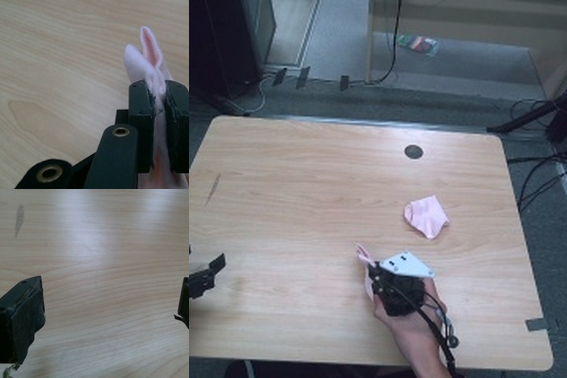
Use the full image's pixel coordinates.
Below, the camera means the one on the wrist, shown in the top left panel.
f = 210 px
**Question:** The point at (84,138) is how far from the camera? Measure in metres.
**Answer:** 0.168m.

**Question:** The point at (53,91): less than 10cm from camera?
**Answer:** No

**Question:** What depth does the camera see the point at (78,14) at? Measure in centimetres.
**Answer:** Maybe 25.7cm.

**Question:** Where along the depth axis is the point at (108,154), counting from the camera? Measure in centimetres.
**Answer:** Its depth is about 6.2cm.

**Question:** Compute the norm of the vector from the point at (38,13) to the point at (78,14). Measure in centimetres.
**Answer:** Roughly 5.3cm.

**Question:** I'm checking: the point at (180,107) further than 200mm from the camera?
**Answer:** No

